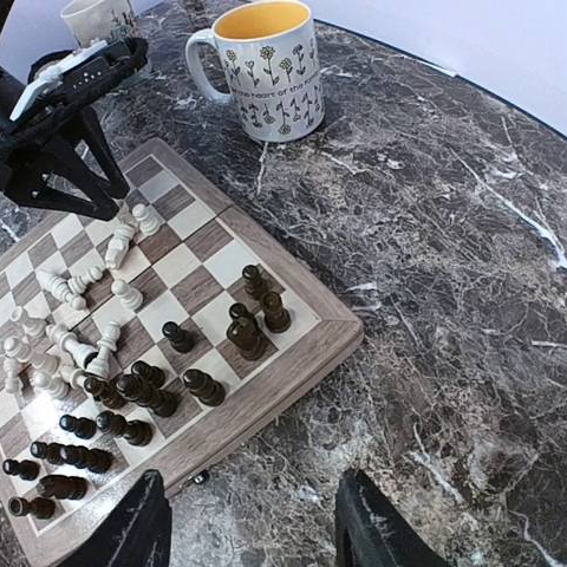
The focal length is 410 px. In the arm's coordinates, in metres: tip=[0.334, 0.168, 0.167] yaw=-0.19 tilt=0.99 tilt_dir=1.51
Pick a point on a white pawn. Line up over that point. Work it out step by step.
White pawn: pixel (132, 298)
Where the gripper would land: (301, 495)
Offset right in the image: about -0.112 m
Offset up in the image: about 0.132 m
Image right, in the arm's axes = (cos(yaw), sin(yaw)) = (cos(-0.19), sin(-0.19)) = (0.982, -0.189)
Image up, in the arm's axes = (-sin(yaw), cos(yaw)) = (0.189, 0.982)
Move = offset right * image right + offset up * image up = -0.112 * (0.982, -0.189) + 0.132 * (0.189, 0.982) = (-0.085, 0.151) m
Target = tip + move = (0.334, 0.168) + (-0.085, 0.151) = (0.249, 0.319) m
Length of the move = sqrt((-0.085)^2 + 0.151^2) = 0.173 m
Lined up before the move (within 0.02 m)? 0.173 >= 0.02, so no
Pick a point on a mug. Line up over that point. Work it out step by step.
Mug: pixel (264, 40)
Where the gripper would land: (301, 495)
Offset right in the image: about 0.002 m
Offset up in the image: about 0.300 m
Image right, in the arm's axes = (cos(yaw), sin(yaw)) = (cos(-0.19), sin(-0.19)) = (0.982, -0.189)
Image up, in the arm's axes = (-sin(yaw), cos(yaw)) = (0.189, 0.982)
Move = offset right * image right + offset up * image up = 0.002 * (0.982, -0.189) + 0.300 * (0.189, 0.982) = (0.059, 0.294) m
Target = tip + move = (0.334, 0.168) + (0.059, 0.294) = (0.393, 0.462) m
Length of the move = sqrt(0.059^2 + 0.294^2) = 0.300 m
Lined up before the move (within 0.02 m)? 0.300 >= 0.02, so no
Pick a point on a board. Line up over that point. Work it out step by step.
Board: pixel (184, 268)
Where the gripper would land: (301, 495)
Offset right in the image: about -0.076 m
Offset up in the image: about 0.158 m
Image right, in the arm's axes = (cos(yaw), sin(yaw)) = (cos(-0.19), sin(-0.19)) = (0.982, -0.189)
Image up, in the arm's axes = (-sin(yaw), cos(yaw)) = (0.189, 0.982)
Move = offset right * image right + offset up * image up = -0.076 * (0.982, -0.189) + 0.158 * (0.189, 0.982) = (-0.045, 0.170) m
Target = tip + move = (0.334, 0.168) + (-0.045, 0.170) = (0.289, 0.338) m
Length of the move = sqrt((-0.045)^2 + 0.170^2) = 0.176 m
Lined up before the move (within 0.02 m)? 0.176 >= 0.02, so no
